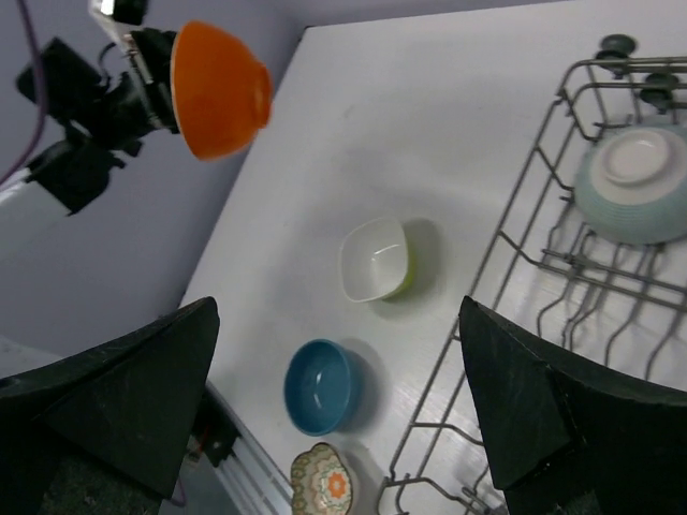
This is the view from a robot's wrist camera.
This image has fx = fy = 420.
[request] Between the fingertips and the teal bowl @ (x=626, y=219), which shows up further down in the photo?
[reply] the fingertips
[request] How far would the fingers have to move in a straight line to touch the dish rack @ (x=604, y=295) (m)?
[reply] ~0.334 m
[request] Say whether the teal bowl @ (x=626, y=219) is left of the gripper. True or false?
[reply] false
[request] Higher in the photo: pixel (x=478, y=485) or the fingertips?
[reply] the fingertips
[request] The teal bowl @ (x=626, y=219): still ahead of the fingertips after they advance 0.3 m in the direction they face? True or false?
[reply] false
